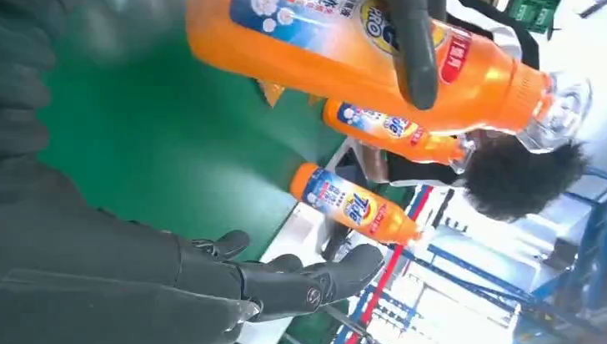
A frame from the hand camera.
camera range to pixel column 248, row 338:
37.9 in
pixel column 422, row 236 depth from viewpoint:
28.2 in
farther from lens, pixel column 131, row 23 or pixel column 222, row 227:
pixel column 222, row 227
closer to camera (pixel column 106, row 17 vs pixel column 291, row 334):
pixel column 106, row 17
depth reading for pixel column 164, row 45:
14.0 in
